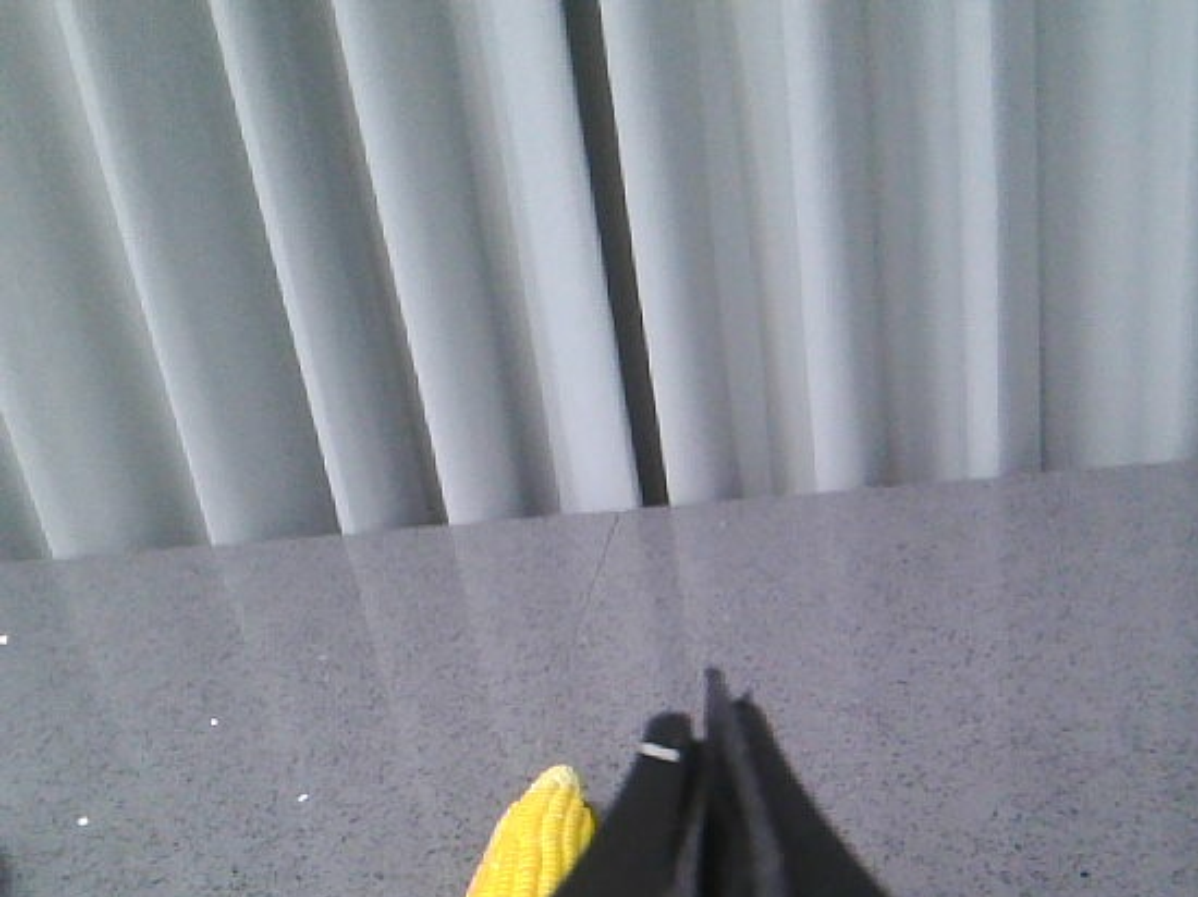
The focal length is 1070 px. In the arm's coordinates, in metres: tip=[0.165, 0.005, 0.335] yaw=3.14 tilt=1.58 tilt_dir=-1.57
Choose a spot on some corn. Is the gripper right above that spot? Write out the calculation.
Corn: pixel (517, 882)
Where the gripper would land: below the picture
Error right in the picture ≈ -0.094 m
Error up in the picture ≈ 0.209 m
Picture right, in the arm's axes = (cos(yaw), sin(yaw)) = (cos(3.14), sin(3.14)) = (-1.000, 0.002)
Picture up, in the arm's axes = (-sin(yaw), cos(yaw)) = (-0.002, -1.000)
Move = error right × picture right + error up × picture up = -0.094 × (-1.000, 0.002) + 0.209 × (-0.002, -1.000) = (0.094, -0.209) m
Target = tip + move = (0.165, 0.005) + (0.094, -0.209) = (0.259, -0.204) m
Length of the move = √(0.094² + (-0.209)²) = 0.229 m
Lined up (within 0.02 m)? 0.229 ≥ 0.02, so no
